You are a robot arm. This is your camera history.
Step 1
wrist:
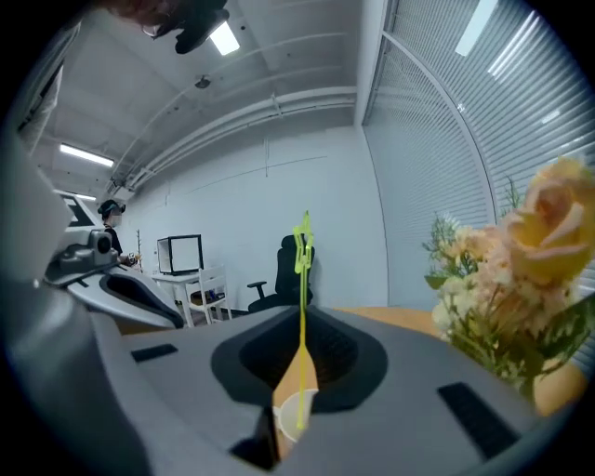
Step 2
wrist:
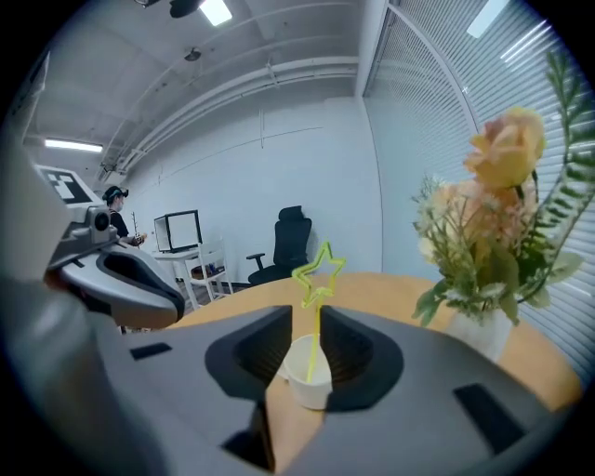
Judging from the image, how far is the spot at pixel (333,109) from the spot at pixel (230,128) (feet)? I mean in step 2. 5.1 feet
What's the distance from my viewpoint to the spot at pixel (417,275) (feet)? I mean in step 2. 2.6 feet
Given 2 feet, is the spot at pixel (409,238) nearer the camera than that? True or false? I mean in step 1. false
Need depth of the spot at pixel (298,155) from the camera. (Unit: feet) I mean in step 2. 5.5 feet
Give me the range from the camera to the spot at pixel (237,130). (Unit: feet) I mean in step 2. 5.7 feet
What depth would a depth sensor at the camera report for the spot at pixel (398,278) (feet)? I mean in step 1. 3.6 feet
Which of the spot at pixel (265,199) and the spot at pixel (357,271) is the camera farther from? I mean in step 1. the spot at pixel (265,199)
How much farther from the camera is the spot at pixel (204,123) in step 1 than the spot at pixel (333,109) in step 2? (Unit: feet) 1.1 feet
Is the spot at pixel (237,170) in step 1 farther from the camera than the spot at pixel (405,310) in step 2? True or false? true
